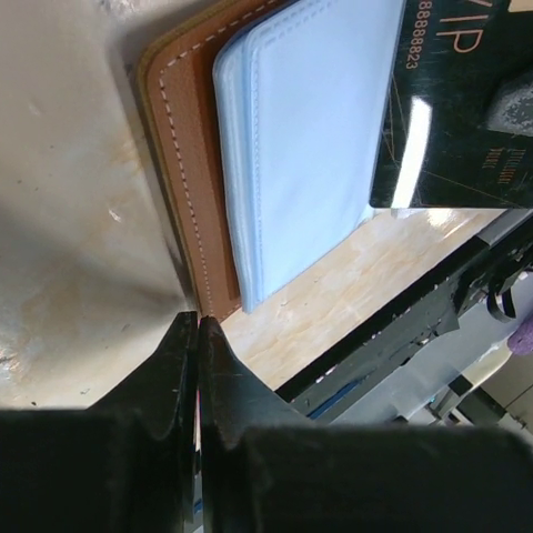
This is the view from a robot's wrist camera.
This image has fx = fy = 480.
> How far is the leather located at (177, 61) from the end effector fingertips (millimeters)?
85
